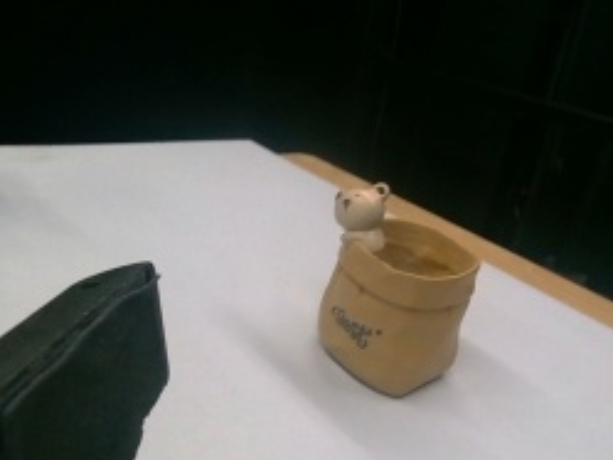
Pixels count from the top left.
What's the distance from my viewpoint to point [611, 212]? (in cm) I'd say 187.7 centimetres.
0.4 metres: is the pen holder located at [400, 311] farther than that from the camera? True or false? False.
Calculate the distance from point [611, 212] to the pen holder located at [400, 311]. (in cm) That's roughly 194.7 centimetres.
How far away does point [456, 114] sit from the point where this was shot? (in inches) I'd estimate 61.2 inches.
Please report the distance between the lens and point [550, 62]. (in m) I'd say 1.530 metres.
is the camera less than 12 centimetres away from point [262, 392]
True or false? False.
